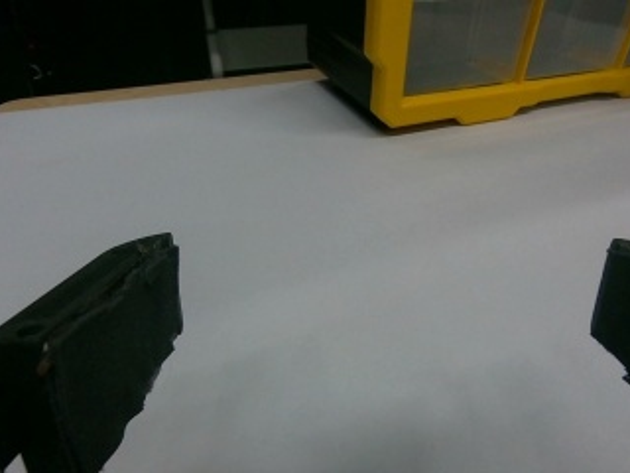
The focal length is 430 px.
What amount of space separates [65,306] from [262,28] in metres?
1.70

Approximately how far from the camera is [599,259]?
206mm

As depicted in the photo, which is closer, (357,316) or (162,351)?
(162,351)

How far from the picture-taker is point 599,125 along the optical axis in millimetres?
337

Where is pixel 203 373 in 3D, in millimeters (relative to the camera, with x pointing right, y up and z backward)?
(-40, -50, -159)

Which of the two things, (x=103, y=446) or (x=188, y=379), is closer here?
(x=103, y=446)

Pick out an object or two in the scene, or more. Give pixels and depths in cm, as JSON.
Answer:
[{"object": "organiser", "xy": [530, 60], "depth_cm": 33.8}]

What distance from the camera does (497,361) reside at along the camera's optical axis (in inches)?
6.27

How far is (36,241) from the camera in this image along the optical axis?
22.2 cm

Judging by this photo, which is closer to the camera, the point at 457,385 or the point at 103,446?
the point at 103,446

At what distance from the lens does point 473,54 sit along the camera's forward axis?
31.6 centimetres

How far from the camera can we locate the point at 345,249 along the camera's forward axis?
0.703ft

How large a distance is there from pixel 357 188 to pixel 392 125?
0.256 ft

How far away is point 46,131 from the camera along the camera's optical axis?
1.072ft

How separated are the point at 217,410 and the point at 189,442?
0.50 inches

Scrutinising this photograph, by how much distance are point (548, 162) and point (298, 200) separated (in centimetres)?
17.9

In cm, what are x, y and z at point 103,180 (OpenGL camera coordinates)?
(-12.8, 3.4, -27.0)

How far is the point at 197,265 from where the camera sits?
20.7 cm
